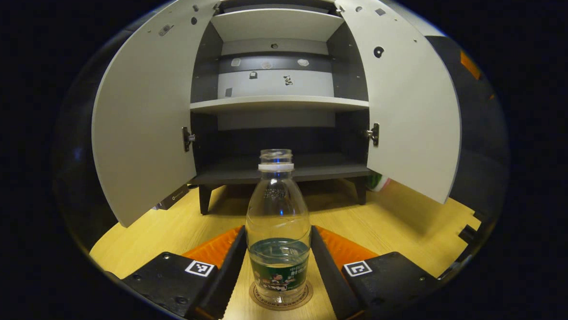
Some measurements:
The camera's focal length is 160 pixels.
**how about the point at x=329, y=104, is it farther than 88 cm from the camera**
No

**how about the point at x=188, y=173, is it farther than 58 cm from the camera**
No

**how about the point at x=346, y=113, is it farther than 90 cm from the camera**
No

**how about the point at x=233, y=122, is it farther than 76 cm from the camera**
No

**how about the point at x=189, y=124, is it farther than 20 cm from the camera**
Yes

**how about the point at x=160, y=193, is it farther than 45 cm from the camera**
No

